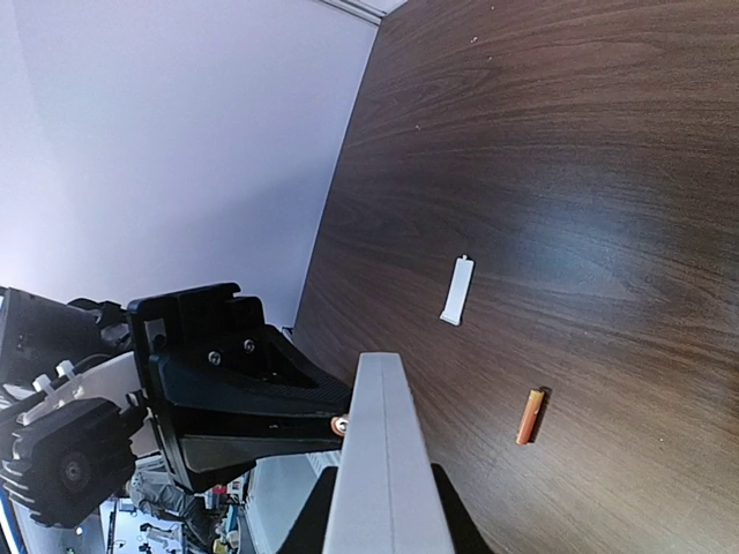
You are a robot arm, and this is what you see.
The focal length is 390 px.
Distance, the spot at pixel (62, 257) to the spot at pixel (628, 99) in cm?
88.3
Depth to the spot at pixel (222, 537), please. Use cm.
157.2
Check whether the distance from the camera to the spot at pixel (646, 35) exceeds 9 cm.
Yes
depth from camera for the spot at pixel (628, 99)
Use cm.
23.0
